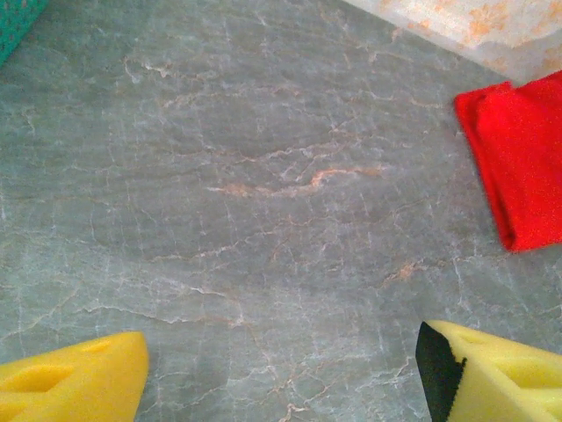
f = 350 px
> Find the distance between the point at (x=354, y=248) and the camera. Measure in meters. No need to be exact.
About 0.30 m
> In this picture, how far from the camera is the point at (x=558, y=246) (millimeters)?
About 395 mm
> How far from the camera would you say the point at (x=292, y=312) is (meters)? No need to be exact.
About 0.26 m
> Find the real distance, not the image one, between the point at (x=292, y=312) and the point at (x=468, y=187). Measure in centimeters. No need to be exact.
About 26 cm
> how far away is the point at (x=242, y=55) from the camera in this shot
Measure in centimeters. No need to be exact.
About 34 cm
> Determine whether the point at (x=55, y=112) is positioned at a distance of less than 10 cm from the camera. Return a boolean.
False
